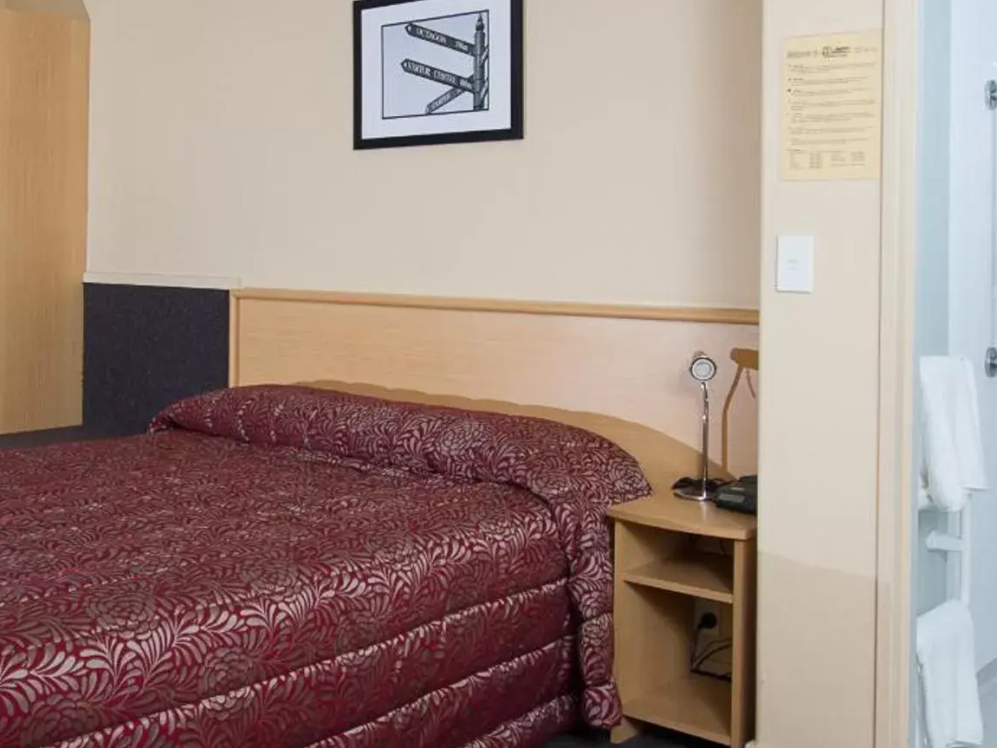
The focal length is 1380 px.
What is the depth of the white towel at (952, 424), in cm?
301.6
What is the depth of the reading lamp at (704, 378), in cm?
334.6
